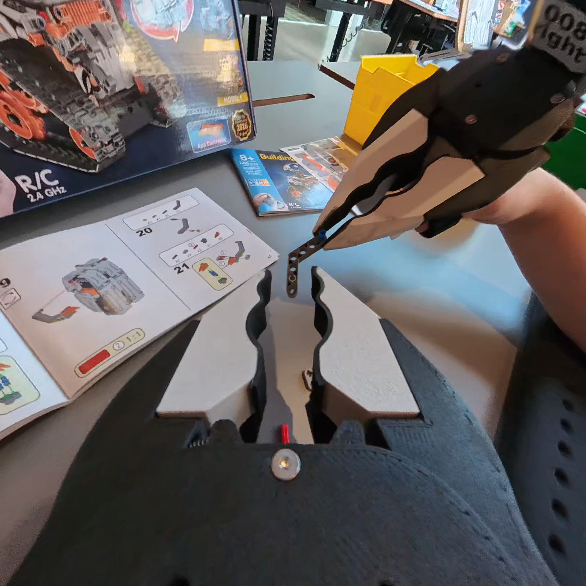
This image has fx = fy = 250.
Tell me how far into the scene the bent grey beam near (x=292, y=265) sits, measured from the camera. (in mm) 168
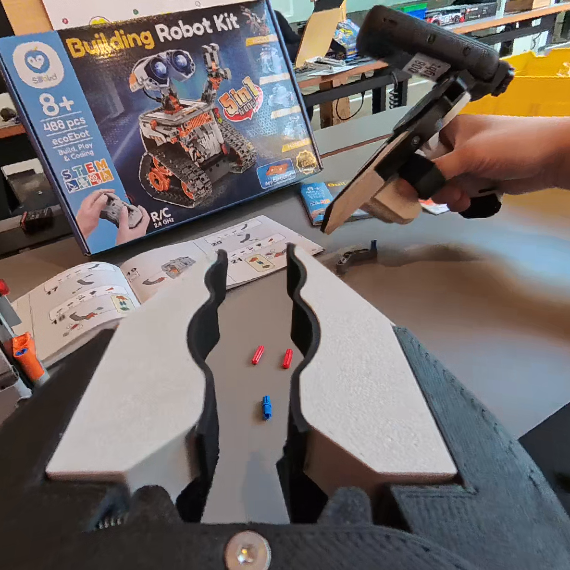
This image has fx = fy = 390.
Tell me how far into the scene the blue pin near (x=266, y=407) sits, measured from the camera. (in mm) 233
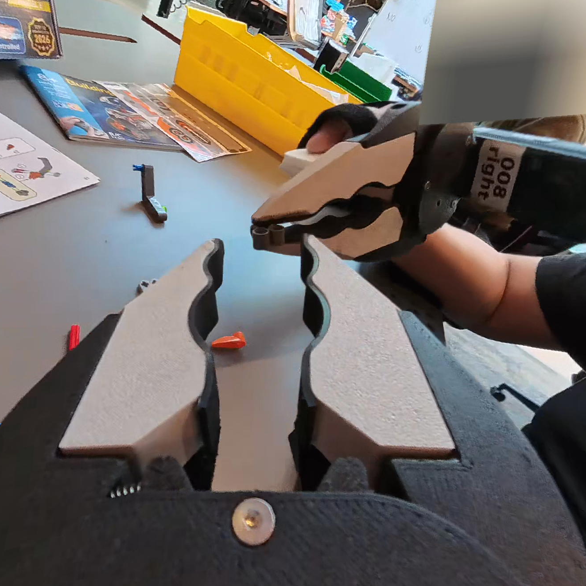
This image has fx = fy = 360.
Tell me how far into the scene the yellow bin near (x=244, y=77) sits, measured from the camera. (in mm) 485
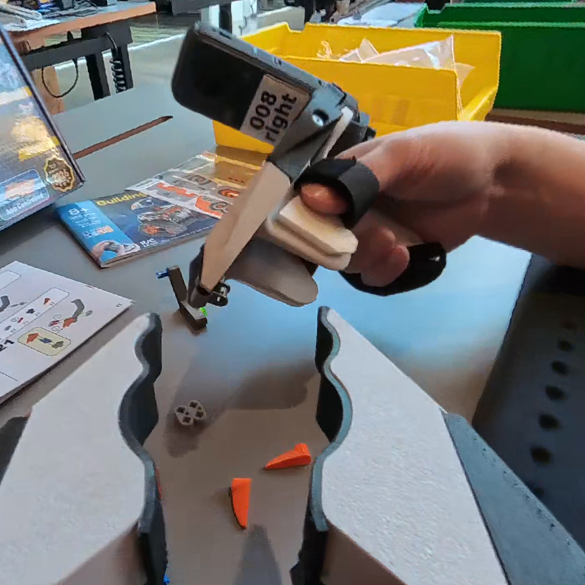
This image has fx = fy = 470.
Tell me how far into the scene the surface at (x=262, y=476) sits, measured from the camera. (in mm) 217
